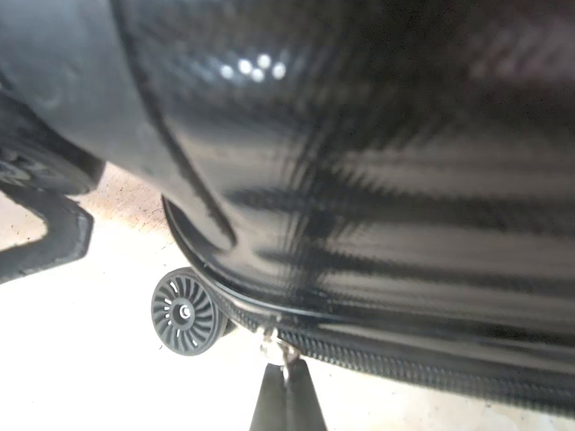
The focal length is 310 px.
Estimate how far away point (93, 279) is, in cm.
28.0
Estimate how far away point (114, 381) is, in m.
0.230
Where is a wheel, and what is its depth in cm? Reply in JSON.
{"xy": [191, 322], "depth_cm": 22.3}
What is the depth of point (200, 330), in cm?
22.0
